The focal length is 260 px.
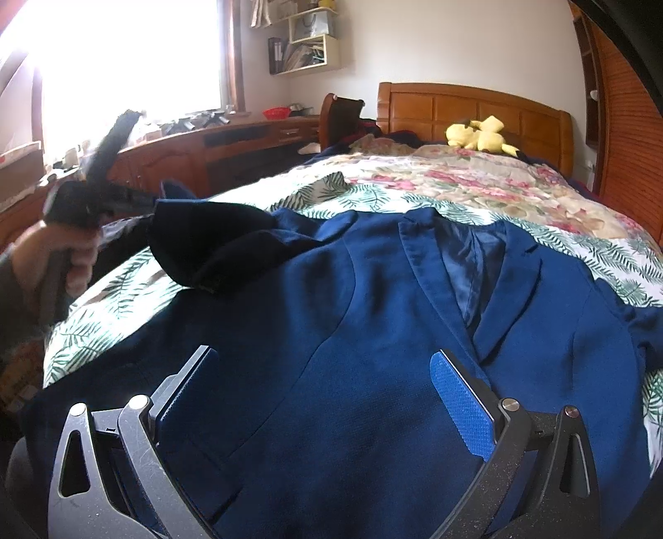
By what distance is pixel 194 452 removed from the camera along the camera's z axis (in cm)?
9.8

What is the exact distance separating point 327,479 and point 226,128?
4.732 ft

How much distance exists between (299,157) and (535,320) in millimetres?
1649

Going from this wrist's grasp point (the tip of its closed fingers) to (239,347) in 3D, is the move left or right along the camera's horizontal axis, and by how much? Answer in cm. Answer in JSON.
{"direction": "left", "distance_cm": 6.1}

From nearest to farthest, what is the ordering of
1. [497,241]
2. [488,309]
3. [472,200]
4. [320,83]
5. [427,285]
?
[488,309] → [427,285] → [497,241] → [472,200] → [320,83]

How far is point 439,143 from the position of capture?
4.360 ft

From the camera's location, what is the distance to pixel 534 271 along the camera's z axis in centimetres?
24.7

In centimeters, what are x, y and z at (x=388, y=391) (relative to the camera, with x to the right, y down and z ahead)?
(3.7, 6.8, 13.5)

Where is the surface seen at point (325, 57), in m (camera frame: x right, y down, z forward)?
(0.008, -1.622, 1.381)

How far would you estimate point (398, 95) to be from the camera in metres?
1.436

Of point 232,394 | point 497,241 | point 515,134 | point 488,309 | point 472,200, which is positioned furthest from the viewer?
point 515,134

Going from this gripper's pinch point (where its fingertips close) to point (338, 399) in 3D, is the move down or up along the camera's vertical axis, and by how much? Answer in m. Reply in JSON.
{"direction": "down", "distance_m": 0.034}

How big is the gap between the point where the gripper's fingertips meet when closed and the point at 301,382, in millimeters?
35

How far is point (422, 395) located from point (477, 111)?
1.830 m

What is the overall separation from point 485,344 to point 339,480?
0.520ft

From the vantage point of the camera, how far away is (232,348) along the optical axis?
6.61 inches

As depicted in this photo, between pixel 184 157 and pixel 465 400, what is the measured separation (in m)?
1.268

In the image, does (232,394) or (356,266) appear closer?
(232,394)

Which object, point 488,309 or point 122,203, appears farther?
point 488,309

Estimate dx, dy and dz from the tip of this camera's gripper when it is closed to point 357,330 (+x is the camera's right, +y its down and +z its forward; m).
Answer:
(0.024, 0.005, 0.060)

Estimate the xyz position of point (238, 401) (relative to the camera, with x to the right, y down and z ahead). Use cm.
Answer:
(-5.1, 7.5, 13.1)

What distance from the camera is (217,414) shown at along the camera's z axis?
0.401ft

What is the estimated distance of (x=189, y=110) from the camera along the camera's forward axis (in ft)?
4.231

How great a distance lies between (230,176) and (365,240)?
1.164 meters

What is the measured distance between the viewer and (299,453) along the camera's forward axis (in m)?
0.104

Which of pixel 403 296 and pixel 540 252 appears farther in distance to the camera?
pixel 540 252

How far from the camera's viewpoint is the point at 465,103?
1214 millimetres
